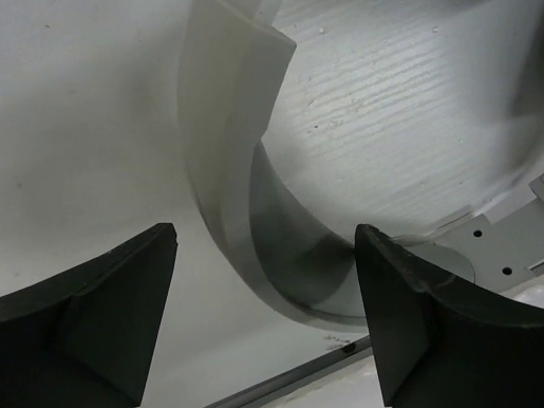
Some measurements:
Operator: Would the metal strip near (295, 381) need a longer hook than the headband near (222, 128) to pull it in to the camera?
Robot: Yes
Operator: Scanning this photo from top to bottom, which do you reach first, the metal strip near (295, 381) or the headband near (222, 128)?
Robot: The headband
